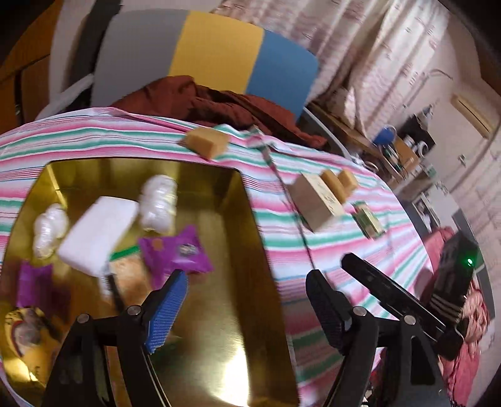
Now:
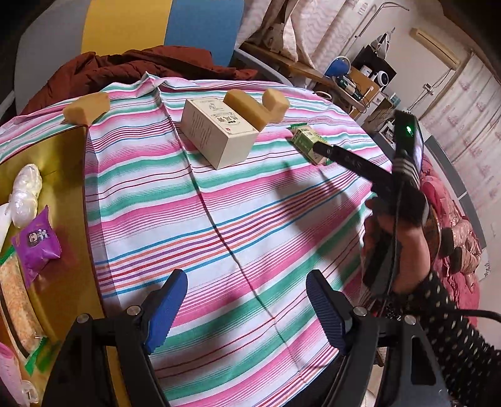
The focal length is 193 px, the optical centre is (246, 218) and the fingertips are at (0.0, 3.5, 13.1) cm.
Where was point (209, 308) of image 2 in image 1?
[311, 325]
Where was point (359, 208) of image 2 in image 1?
[393, 275]
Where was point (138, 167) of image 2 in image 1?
[266, 216]
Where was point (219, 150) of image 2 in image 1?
[320, 220]
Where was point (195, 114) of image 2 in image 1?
[308, 188]
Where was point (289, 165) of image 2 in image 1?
[353, 237]
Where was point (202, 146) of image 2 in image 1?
[306, 212]
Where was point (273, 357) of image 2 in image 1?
[333, 367]
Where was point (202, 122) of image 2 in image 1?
[313, 197]
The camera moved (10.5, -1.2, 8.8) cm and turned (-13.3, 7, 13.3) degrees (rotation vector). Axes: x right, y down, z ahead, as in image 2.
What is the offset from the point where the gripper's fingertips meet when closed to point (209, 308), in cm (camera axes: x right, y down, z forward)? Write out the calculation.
Match in image 1: (311, 325)
Lens distortion: too large to triangulate
Depth ≈ 14.3 cm
Right of the camera ≈ -3.0 cm
Down from the camera ≈ 7.3 cm
Offset = (right, down, depth) - fingertips = (-3.0, 7.3, 14.3) - (0.0, 3.5, 13.1) = (-3.0, 3.8, 1.2) cm
Between the fingers? no
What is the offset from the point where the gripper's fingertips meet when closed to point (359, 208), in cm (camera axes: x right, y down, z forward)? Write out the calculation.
Match in image 1: (393, 275)
Lens distortion: too large to triangulate
Depth ≈ 29.7 cm
Right of the camera ≈ 19.9 cm
Down from the camera ≈ -1.8 cm
Offset = (right, down, depth) - fingertips = (19.9, -1.8, 29.7) - (0.0, 3.5, 13.1) = (19.9, -5.3, 16.6) cm
Between the fingers? no
